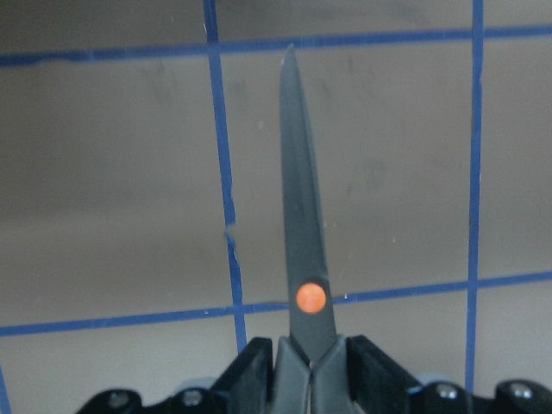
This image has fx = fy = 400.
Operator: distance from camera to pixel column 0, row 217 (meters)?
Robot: 0.36 meters
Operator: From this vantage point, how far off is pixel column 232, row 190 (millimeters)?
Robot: 372 millimeters
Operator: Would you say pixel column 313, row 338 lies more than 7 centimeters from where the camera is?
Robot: yes
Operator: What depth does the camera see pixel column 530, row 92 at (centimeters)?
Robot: 38 centimeters
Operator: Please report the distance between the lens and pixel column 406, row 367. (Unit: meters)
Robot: 0.42 meters
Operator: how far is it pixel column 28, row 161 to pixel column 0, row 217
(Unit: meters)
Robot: 0.06 meters
